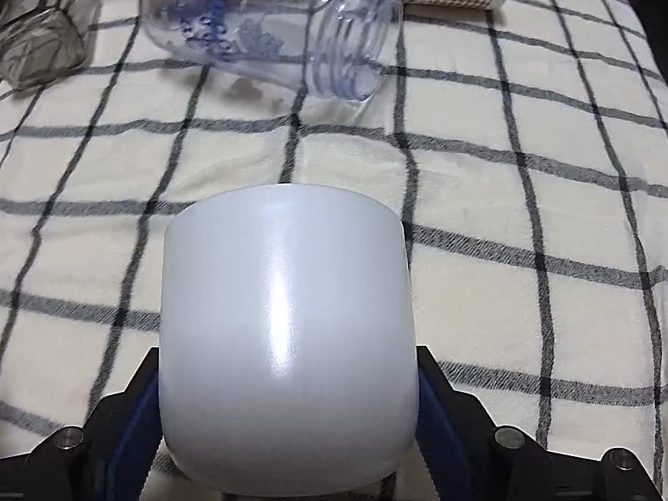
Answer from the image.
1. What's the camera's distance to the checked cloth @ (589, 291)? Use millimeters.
146 mm.
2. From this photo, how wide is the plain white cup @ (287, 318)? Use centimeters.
6.0 cm.
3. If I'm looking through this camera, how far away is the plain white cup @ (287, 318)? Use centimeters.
8.3 cm.
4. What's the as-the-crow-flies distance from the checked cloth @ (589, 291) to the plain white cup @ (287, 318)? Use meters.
0.144 m.
